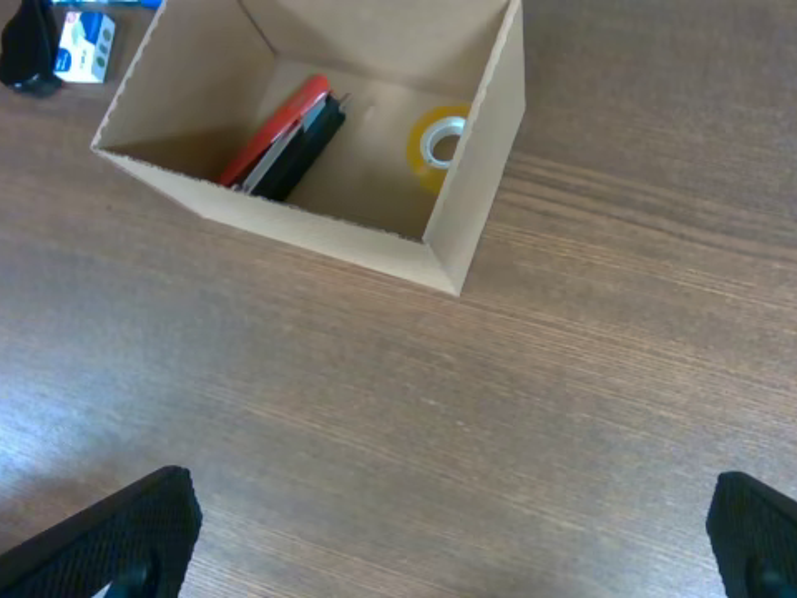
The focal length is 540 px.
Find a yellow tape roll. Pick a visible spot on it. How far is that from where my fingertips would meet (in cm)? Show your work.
Where the fingertips would meet: at (454, 494), depth ≈ 9.5 cm
Yellow tape roll: at (439, 125), depth ≈ 34.4 cm
Ahead = object depth − fingertip depth = 34.4 − 9.5 = 24.9 cm
Right of the fingertips ≈ -1.0 cm
Down from the fingertips ≈ -14.4 cm
Distance = √(ahead² + right² + down²) = √(24.9² + (-1.0)² + (-14.4)²) = 28.8 cm
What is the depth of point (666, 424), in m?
0.303
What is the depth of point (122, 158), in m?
0.270
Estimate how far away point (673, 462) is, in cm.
29.8
